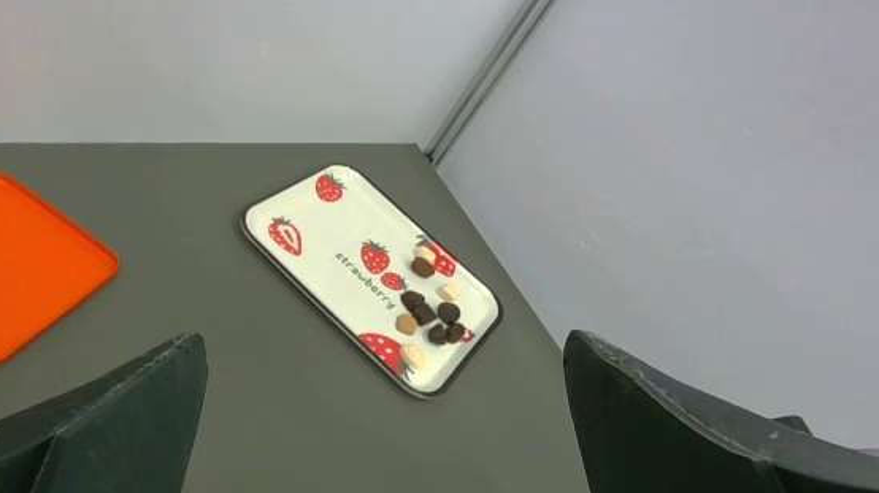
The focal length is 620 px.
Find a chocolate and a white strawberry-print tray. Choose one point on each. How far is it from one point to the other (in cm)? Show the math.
Chocolate: pixel (451, 313), depth ≈ 87.2 cm
White strawberry-print tray: pixel (330, 230), depth ≈ 88.9 cm
Gap in the image plane ≈ 20.7 cm
Depth gap = 88.9 - 87.2 = 1.7 cm
Distance = √(gap in the image plane² + depth gap²) = √(20.7² + 1.7²) = 20.8 cm
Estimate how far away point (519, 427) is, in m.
0.818
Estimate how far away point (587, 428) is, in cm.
13.2
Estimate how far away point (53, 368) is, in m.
0.590
